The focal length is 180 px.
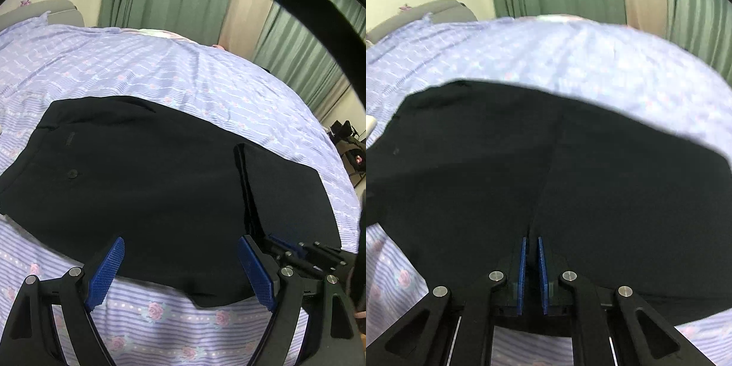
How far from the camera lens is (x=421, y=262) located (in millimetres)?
123

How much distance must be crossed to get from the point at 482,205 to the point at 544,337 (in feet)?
0.411

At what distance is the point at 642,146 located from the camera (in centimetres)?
18.5

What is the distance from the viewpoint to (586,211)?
147mm

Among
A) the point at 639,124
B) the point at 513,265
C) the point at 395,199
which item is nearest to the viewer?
the point at 513,265

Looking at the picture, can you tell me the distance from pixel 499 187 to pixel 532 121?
0.309ft

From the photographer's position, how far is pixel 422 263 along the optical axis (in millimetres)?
123

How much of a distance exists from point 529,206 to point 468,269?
73mm

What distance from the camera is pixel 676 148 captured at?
0.189 metres

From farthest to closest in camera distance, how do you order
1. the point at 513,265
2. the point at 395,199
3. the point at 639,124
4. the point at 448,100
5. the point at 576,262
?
the point at 448,100 > the point at 639,124 > the point at 395,199 > the point at 576,262 > the point at 513,265

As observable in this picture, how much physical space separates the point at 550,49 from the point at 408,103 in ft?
1.134

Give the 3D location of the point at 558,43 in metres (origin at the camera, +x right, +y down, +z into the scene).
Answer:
(0.037, -0.380, 0.397)

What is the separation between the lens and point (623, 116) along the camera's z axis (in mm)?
215

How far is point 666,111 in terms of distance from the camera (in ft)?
0.784

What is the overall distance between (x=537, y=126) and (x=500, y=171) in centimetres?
7.0

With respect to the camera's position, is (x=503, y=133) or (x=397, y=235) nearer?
(x=397, y=235)

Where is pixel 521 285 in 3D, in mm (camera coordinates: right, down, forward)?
(-11, 45, 72)

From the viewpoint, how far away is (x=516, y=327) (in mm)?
106

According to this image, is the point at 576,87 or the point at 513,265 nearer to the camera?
the point at 513,265

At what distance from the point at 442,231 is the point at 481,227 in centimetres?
3.8

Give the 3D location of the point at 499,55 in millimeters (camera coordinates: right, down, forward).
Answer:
(-115, -320, 368)

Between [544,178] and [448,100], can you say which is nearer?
[544,178]

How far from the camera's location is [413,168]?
0.596 feet
